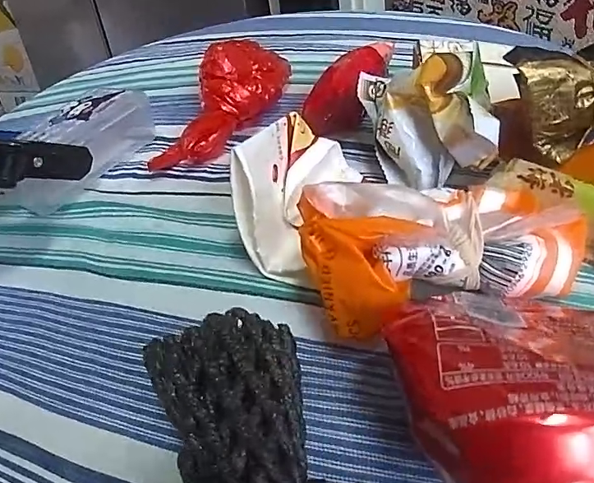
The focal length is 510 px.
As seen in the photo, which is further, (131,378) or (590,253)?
(590,253)

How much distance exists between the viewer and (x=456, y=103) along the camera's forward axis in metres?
0.203

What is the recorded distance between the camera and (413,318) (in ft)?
0.400

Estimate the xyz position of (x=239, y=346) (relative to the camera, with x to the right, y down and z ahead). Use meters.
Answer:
(-0.015, 0.028, 0.132)

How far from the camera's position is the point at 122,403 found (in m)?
0.163

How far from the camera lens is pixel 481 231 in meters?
0.168

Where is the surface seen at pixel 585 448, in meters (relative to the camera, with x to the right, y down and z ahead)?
(0.060, 0.038, 0.084)

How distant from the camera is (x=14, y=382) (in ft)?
0.570

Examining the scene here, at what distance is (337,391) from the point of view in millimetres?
160

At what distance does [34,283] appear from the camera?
0.218m

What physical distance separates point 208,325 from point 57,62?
1.329 meters

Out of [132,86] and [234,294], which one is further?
[132,86]

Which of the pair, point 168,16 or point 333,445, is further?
point 168,16

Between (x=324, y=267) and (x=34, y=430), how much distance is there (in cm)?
11.9

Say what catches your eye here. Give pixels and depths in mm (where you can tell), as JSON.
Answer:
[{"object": "black mesh sleeve", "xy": [238, 415]}, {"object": "crushed red can", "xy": [534, 398], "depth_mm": 92}]

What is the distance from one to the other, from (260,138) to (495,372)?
13.1 cm

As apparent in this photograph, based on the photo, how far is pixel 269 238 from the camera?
0.629 ft

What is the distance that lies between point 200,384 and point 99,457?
0.189 ft
